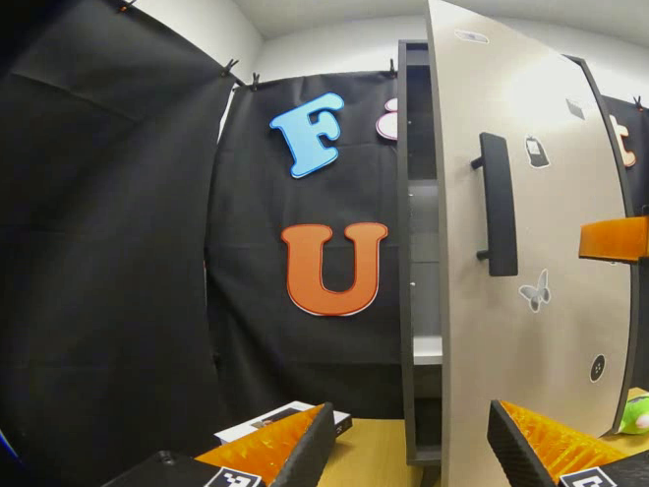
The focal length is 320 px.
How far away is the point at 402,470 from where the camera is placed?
464 mm

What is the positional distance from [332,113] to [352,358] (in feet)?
3.058

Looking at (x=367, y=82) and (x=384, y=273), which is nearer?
(x=384, y=273)

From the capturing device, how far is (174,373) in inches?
30.26

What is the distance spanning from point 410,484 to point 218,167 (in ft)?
3.618

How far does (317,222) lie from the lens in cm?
92.7

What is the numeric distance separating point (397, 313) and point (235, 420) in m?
0.665

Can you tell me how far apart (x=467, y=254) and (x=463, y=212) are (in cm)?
3.8

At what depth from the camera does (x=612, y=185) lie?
307 millimetres

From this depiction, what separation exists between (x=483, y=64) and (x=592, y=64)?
1.572 metres

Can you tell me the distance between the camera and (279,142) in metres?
1.061

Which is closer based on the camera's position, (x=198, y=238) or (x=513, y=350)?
(x=513, y=350)

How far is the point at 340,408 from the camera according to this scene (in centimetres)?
78.2

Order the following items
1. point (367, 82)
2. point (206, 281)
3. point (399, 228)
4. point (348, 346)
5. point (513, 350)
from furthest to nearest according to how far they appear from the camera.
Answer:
point (367, 82)
point (206, 281)
point (348, 346)
point (399, 228)
point (513, 350)

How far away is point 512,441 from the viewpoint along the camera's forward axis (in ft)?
0.263

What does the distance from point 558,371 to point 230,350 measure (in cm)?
87.8

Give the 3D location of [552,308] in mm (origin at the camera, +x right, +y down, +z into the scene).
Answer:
(219, 71, 242)

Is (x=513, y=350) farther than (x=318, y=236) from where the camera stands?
No

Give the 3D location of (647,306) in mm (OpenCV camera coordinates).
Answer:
(1012, 215, 587)

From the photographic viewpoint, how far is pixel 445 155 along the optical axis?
0.230 m

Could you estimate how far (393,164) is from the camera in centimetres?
94.3

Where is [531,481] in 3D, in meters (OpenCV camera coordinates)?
(0.057, 0.086, 0.055)

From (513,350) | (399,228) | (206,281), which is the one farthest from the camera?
(206,281)
